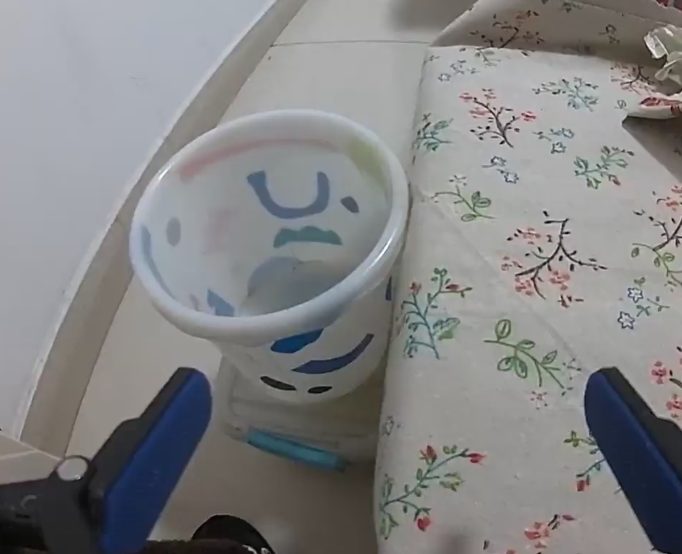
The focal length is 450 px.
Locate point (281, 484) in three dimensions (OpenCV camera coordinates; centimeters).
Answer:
(-7.3, 23.7, 47.1)

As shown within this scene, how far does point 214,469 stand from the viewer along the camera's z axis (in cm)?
49.0

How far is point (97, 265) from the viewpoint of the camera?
0.592 meters

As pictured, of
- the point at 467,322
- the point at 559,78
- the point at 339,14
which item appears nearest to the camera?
the point at 467,322

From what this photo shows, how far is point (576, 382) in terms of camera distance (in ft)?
0.570

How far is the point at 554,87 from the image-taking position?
28.3 centimetres

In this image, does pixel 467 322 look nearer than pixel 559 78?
Yes

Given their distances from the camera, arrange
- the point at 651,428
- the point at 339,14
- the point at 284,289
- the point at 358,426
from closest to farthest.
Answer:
the point at 651,428, the point at 358,426, the point at 284,289, the point at 339,14

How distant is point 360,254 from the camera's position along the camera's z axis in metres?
0.419

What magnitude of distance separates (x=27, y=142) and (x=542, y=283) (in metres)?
0.580

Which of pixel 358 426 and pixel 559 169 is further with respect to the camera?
pixel 358 426

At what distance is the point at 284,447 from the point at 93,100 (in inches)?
21.01

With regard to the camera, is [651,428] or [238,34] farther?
[238,34]

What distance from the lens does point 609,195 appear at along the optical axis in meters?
0.224

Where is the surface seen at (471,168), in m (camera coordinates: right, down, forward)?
(0.076, -0.064, 0.248)

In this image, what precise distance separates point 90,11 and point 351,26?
0.721m

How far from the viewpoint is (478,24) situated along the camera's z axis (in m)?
0.316

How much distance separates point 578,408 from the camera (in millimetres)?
167

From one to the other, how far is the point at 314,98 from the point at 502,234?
0.734 metres

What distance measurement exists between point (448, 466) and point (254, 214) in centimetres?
29.5

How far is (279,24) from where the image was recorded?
1035mm

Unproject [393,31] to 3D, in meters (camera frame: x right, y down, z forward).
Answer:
(0.118, -0.607, 0.981)

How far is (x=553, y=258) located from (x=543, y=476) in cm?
10.9
